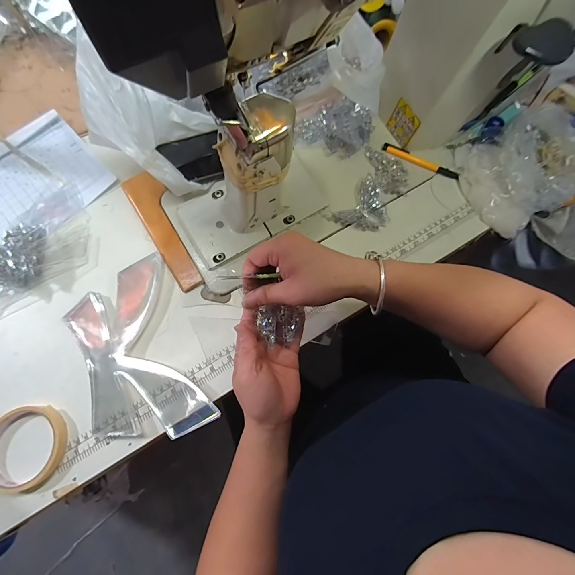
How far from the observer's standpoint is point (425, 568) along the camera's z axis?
0.181 m

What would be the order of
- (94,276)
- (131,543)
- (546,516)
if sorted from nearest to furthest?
(546,516)
(94,276)
(131,543)

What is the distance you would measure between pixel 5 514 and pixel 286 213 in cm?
48.3

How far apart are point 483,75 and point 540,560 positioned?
457 millimetres

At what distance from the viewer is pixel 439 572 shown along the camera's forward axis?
17.7 cm

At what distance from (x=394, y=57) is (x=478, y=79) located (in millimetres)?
113

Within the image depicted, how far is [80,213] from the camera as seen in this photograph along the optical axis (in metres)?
0.471

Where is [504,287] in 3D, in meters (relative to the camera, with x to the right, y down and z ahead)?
(0.214, 0.000, 0.307)

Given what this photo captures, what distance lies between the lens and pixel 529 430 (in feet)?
0.713

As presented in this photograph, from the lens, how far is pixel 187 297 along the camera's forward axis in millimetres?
427

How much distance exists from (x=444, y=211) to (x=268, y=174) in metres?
0.298

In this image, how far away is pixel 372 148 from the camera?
19.22 inches

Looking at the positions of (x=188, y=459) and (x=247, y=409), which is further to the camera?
(x=188, y=459)

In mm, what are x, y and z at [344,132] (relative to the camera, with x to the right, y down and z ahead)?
(86, -236, 473)

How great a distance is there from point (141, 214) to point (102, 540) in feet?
3.452

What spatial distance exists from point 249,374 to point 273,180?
0.208 meters

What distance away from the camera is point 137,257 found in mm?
445

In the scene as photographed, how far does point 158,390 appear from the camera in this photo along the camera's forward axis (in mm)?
380

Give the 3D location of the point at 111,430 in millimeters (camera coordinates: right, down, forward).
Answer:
(-206, 168, 365)

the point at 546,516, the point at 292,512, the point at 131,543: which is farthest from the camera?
the point at 131,543

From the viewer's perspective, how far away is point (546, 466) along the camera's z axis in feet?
0.634

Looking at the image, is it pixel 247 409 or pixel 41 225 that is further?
pixel 41 225
